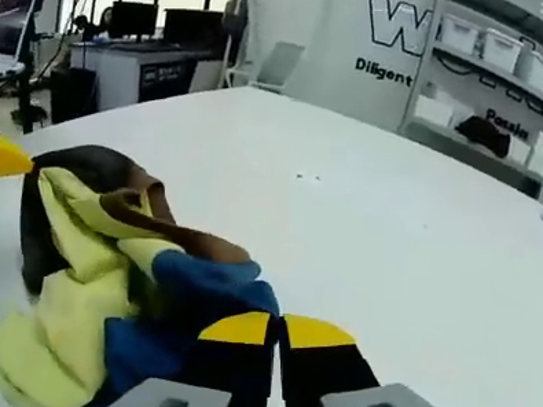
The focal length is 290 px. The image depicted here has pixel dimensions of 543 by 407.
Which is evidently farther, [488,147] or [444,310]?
[488,147]

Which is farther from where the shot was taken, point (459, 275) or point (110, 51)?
point (110, 51)

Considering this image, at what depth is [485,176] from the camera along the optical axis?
79.4 cm

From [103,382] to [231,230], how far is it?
0.728 feet

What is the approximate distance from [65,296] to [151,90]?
7.089ft

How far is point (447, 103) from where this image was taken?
1.766m

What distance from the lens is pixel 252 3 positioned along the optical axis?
6.698 ft

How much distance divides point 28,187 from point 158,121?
1.389 ft

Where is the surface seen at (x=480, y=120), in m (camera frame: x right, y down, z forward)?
(1.502, -0.562, 1.621)

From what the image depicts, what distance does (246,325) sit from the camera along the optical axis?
3.81 inches

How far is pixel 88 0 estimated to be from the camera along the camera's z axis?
365.9cm

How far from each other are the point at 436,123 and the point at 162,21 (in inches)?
140.45

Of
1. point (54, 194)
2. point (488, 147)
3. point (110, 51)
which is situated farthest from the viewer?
point (110, 51)

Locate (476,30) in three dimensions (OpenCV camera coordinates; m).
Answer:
(1.405, -1.133, 1.337)

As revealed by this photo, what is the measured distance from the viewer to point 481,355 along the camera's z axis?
21.8 cm

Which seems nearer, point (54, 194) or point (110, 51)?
point (54, 194)

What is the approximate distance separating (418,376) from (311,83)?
2.657 metres

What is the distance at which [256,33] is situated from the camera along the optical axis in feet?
7.222

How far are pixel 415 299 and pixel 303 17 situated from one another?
240.2cm

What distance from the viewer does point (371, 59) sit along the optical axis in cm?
221.6

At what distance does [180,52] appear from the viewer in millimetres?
1979

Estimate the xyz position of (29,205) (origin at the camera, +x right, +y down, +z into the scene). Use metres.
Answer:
(-0.211, 0.007, 0.188)

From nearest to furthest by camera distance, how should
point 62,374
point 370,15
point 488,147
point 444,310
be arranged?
point 62,374, point 444,310, point 488,147, point 370,15
